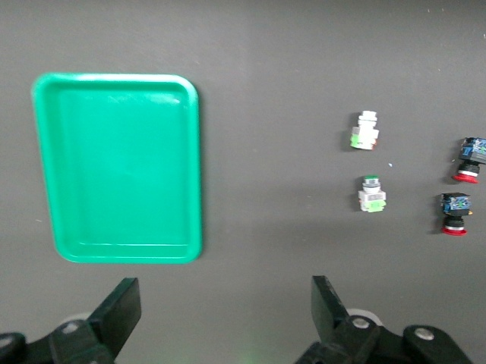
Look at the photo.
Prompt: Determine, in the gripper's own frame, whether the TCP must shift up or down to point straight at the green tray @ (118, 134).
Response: up

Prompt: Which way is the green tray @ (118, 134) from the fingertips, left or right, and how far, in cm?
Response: 21.3 cm to the left

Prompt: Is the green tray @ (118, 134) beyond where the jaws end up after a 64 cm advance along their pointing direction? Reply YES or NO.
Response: NO

